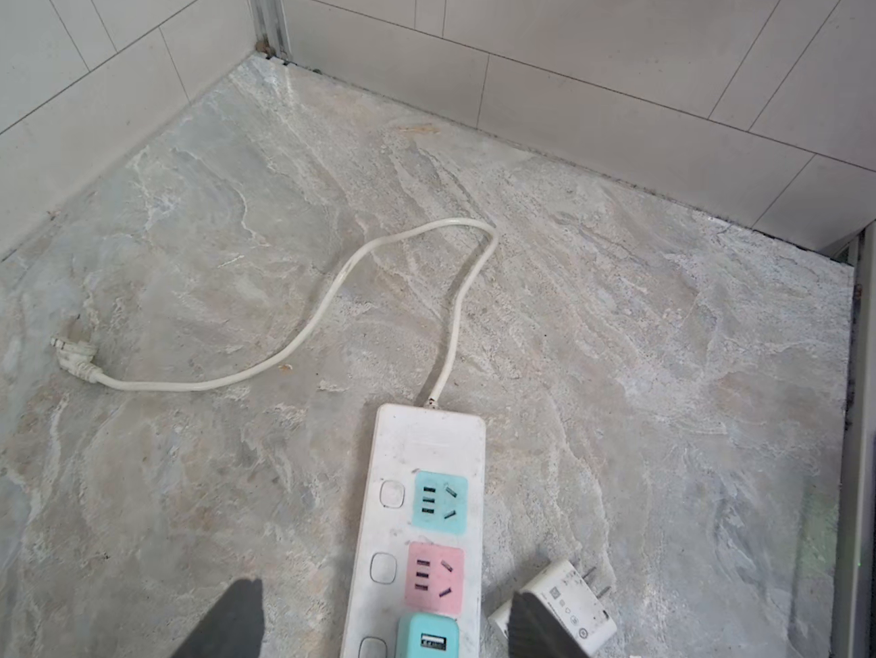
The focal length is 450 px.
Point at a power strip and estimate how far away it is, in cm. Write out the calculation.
Pixel: (422, 505)
Edge pixels: (353, 562), (482, 567)
Span in the image = √((482 - 353)² + (567 - 562)²) = 129 px
True span ≈ 7.8 cm
Depth = focal length × true span / span in the image = 450 × 7.8 / 129 = 27.2 cm
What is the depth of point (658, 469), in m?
0.331
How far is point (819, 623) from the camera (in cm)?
28.3
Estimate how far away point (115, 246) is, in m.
0.433
